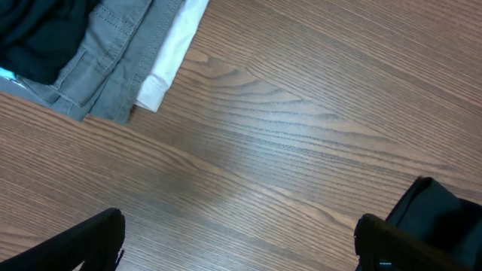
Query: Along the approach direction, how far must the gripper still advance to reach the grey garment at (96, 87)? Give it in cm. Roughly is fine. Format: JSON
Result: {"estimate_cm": 16}
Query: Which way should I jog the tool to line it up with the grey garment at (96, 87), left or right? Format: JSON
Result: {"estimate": "left"}
